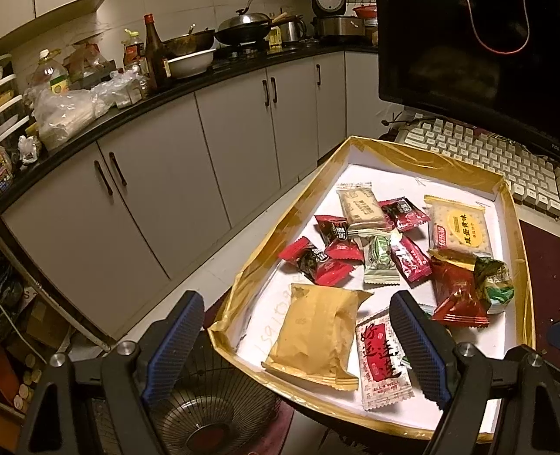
**Question:** does the yellow cracker pack at (x=460, y=227) sit closer to the lens than the dark red bag at (x=457, y=293) does
Write 1 for yes and 0 for no.
**Answer:** 0

**Question:** does point (x=431, y=242) sit closer to the lens than the tan packet at (x=315, y=335) does
Write 1 for yes and 0 for no.
**Answer:** 0

**Question:** does the shallow gold-rimmed box at (x=511, y=215) sit closer to the lens than the white-and-red packet at (x=381, y=362) does
Write 1 for yes and 0 for no.
**Answer:** 0

